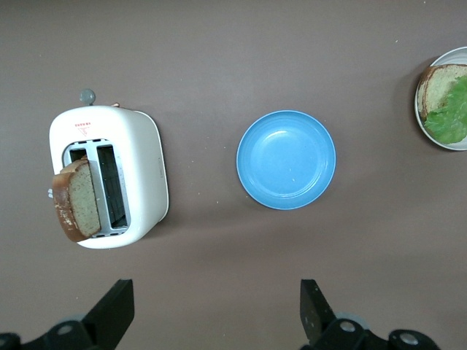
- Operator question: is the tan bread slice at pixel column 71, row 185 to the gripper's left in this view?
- yes
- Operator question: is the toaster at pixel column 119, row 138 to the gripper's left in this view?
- yes
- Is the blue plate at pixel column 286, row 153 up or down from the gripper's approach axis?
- up
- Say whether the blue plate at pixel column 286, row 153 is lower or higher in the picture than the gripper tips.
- higher
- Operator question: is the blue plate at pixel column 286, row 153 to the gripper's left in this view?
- no
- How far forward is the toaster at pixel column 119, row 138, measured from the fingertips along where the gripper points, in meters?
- approximately 0.265 m
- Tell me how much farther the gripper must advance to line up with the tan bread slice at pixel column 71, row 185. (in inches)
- approximately 8.2 in
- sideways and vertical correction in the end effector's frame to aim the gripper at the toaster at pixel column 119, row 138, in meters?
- left by 0.164 m and up by 0.098 m
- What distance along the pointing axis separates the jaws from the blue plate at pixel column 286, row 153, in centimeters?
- approximately 42.4 cm
